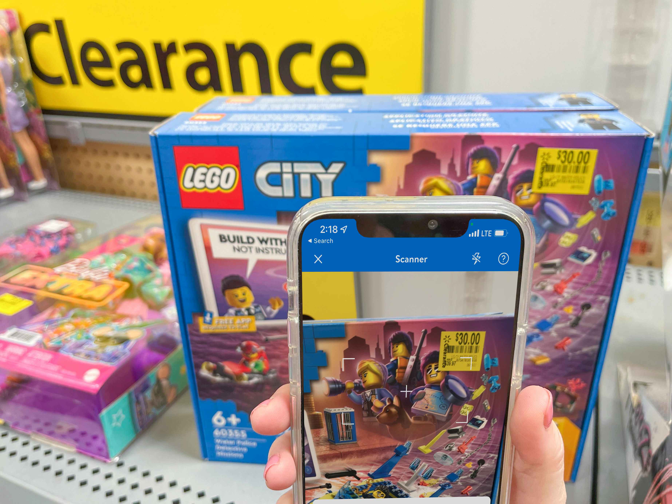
the red lego logo tile at (209,177) real width ... 43 millimetres.
the lego city box at (393,160)_width ... 254 millimetres.
